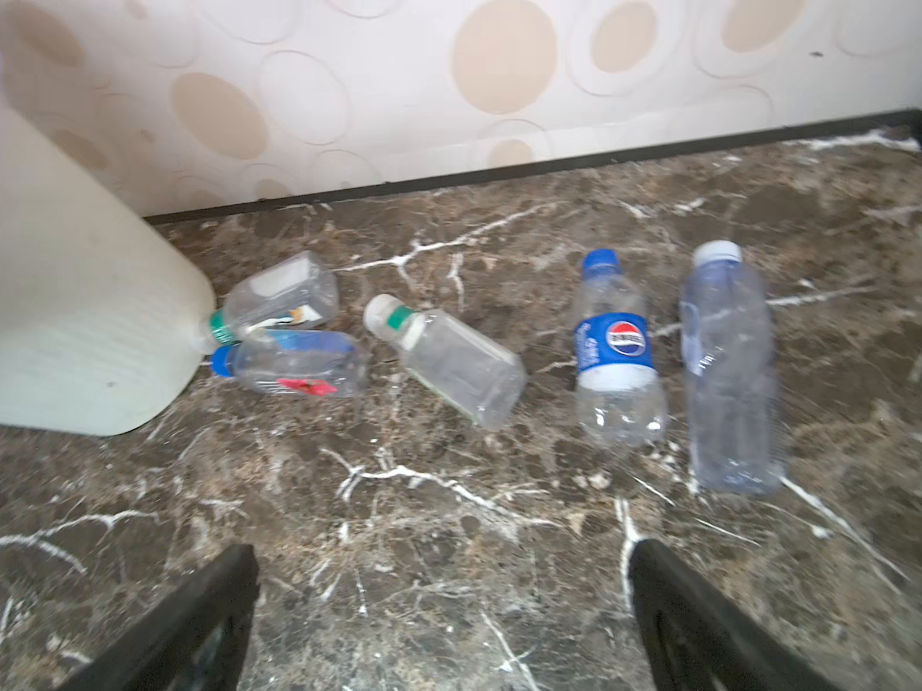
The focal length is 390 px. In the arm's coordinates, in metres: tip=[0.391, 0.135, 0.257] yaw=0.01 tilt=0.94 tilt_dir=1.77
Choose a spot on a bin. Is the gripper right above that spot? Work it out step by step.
Bin: at (59, 334)
Spot straight below the gripper: (514, 546)
Gap right in the image ~ -0.348 m
Gap up in the image ~ 0.148 m
Image right, in the arm's axes = (cos(yaw), sin(yaw)) = (cos(0.01), sin(0.01)) = (1.000, 0.010)
Image up, in the arm's axes = (-sin(yaw), cos(yaw)) = (-0.010, 1.000)
Move = gap right * image right + gap up * image up = -0.348 * (1.000, 0.010) + 0.148 * (-0.010, 1.000) = (-0.349, 0.145) m
Target = tip + move = (0.391, 0.135) + (-0.349, 0.145) = (0.042, 0.280) m
Distance to move = sqrt((-0.349)**2 + 0.145**2) = 0.378 m
Lined up (within 0.02 m)? 0.378 >= 0.02, so no
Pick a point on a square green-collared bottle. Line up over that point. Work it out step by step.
Square green-collared bottle: at (448, 359)
Spot straight below the gripper: (514, 546)
Gap right in the image ~ -0.039 m
Gap up in the image ~ 0.130 m
Image right, in the arm's axes = (cos(yaw), sin(yaw)) = (cos(0.01), sin(0.01)) = (1.000, 0.010)
Image up, in the arm's axes = (-sin(yaw), cos(yaw)) = (-0.010, 1.000)
Move = gap right * image right + gap up * image up = -0.039 * (1.000, 0.010) + 0.130 * (-0.010, 1.000) = (-0.040, 0.130) m
Target = tip + move = (0.391, 0.135) + (-0.040, 0.130) = (0.351, 0.265) m
Distance to move = sqrt((-0.040)**2 + 0.130**2) = 0.136 m
Lined up before moving (within 0.02 m)? 0.136 >= 0.02, so no
